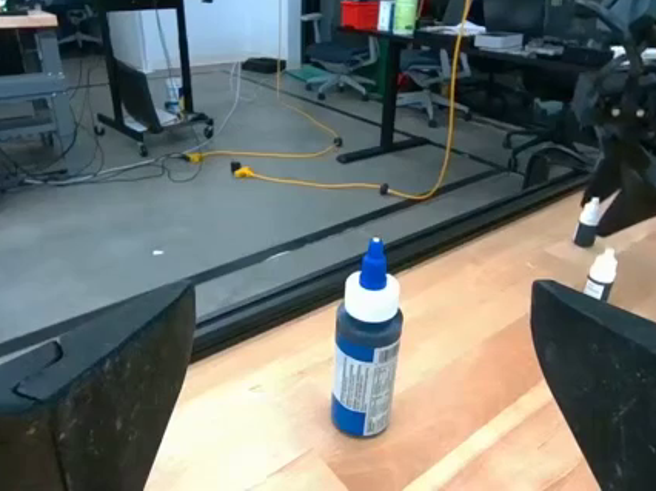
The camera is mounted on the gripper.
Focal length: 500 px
<question>What left-right shift would put the TCP in line with the blue-capped bottle at x=368, y=314? Answer in cm. Digits only. Positive means right.</question>
<answer>+1.3</answer>
<question>Along the approach axis only, how far from the fingertips to the blue-capped bottle at x=368, y=314? Answer in cm. Digits only.</question>
<answer>11.7</answer>
